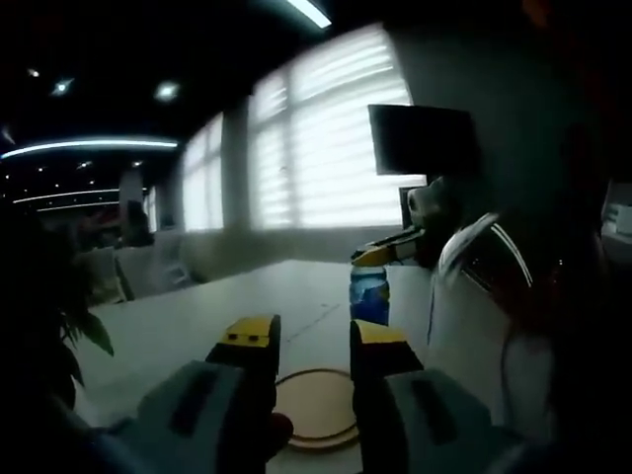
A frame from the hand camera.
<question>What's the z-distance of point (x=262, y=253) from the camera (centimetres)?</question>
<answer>216.6 cm.</answer>
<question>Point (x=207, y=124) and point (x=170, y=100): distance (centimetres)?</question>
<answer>79.4 cm.</answer>
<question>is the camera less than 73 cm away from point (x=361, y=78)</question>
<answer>No.</answer>
